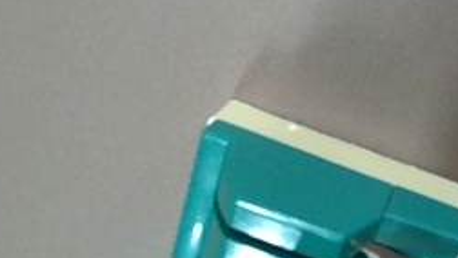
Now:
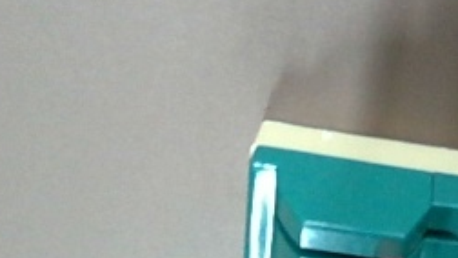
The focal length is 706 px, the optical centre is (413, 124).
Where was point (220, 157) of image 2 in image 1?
[179, 130]
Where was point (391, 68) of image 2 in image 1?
[373, 70]
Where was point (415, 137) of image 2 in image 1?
[385, 149]
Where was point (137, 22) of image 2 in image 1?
out of view
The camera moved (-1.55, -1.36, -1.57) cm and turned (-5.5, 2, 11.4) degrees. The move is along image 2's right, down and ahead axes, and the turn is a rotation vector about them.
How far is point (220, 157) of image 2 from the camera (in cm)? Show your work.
In image 1: (179, 130)
Lens distortion: small
With the camera's turn undone = (179, 130) rotated by (5.5, -2, -11.4) degrees = (150, 111)
Shift in x = 150 - 220 = -70 px
Pixels from centre = 150 - 413 = -263 px
Depth = (focal length * move right - pixels from centre * move ahead) / shift = (706 * (-1.55) - (-263) * (-1.57)) / (-70) = (-1094.3 - 412.91) / (-70) = -1507.21 / (-70) = 21.5 cm
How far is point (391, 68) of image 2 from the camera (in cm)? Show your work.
In image 1: (373, 70)
Lens distortion: small
With the camera's turn undone = (373, 70) rotated by (5.5, -2, -11.4) degrees = (331, 13)
Shift in x = 331 - 391 = -60 px
Pixels from centre = 331 - 413 = -82 px
Depth = (focal length * move right - pixels from centre * move ahead) / shift = (706 * (-1.55) - (-82) * (-1.57)) / (-60) = (-1094.3 - 128.74) / (-60) = -1223.04 / (-60) = 20.4 cm
